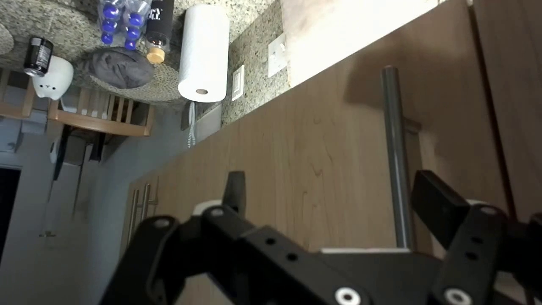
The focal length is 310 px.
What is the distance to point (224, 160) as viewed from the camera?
46.5 centimetres

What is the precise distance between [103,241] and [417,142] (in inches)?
133.96

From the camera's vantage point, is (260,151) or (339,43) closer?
(260,151)

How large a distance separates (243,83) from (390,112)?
94.9 centimetres

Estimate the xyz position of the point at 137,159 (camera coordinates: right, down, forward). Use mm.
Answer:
(-1031, 45, 2369)

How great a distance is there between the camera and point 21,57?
1.14 m

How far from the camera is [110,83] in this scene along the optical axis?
121.3 centimetres

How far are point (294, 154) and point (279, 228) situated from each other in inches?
3.15

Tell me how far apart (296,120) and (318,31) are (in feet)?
1.59

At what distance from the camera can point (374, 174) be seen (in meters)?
0.24

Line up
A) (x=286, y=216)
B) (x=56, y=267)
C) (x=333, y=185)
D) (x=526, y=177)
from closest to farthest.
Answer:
(x=526, y=177) < (x=333, y=185) < (x=286, y=216) < (x=56, y=267)

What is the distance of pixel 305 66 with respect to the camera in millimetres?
774

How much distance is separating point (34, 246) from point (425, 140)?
434.4 centimetres

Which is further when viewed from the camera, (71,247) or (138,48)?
(71,247)

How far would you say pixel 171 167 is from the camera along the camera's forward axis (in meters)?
0.66

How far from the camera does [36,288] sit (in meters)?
3.33

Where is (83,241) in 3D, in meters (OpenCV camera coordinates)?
(-2.225, 1.034, 3.644)

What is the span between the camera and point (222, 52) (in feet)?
3.44

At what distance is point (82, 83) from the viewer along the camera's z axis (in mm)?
1338

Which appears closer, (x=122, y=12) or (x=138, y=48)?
(x=122, y=12)

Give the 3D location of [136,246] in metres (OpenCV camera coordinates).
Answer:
(-0.042, 0.029, 0.095)

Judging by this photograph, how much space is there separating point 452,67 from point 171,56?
3.674 feet

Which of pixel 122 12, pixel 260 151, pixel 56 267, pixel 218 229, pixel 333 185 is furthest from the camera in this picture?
pixel 56 267
